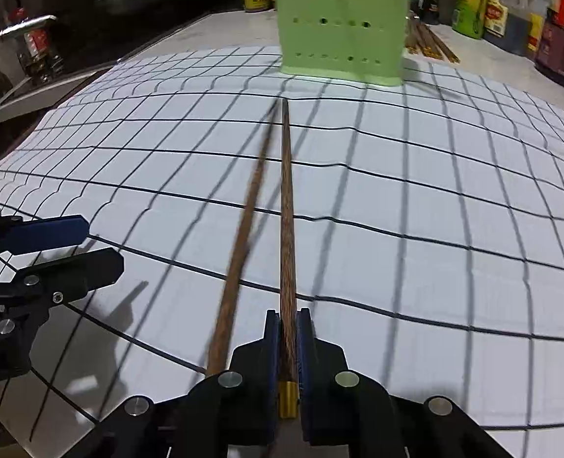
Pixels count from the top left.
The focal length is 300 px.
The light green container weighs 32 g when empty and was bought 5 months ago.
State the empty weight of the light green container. The light green container weighs 32 g when empty.
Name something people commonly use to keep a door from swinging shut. A doorstop
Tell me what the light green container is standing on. The light green container is standing on the white cloth with dark grid lines.
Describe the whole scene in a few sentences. Two thin brown sticks lie on a white cloth with a dark grid pattern, and black gripper jaws reach in from the bottom and left edges. A light green container stands at the far end of the cloth. Bottles and more thin sticks can be seen in the background.
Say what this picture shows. It shows a black gripper at one of two thin brown sticks on a white grid-patterned cloth, with a green container behind them.
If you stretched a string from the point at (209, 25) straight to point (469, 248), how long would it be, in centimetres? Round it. 74cm
